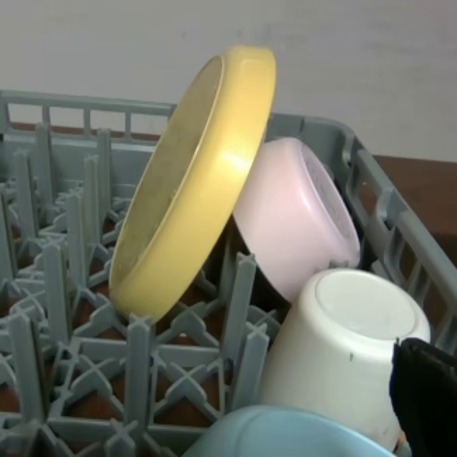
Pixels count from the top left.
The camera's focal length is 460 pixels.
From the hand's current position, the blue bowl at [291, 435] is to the right.
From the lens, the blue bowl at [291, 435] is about 15 centimeters away.
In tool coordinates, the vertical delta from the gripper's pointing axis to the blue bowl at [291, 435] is 6 centimeters down.
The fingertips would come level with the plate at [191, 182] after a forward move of 12 centimeters.
